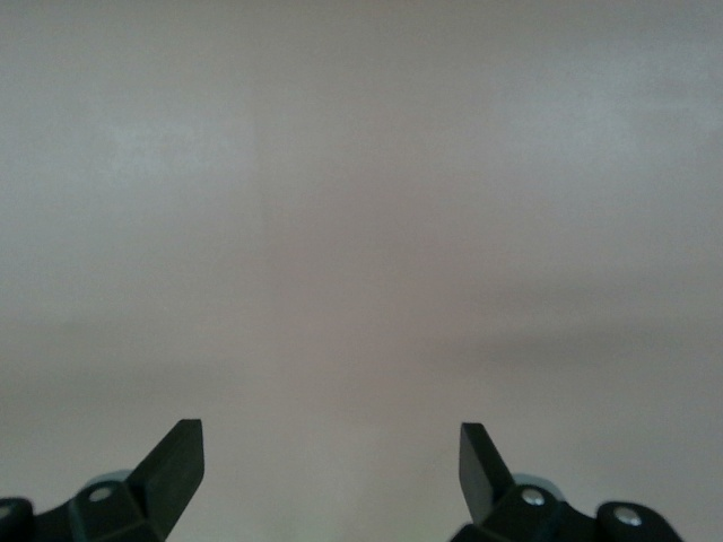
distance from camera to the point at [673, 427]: 0.60 m
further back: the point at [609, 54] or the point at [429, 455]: The point at [429, 455]
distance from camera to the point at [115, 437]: 0.60 m
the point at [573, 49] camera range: 0.52 m
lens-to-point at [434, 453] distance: 0.61 m
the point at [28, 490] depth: 0.62 m
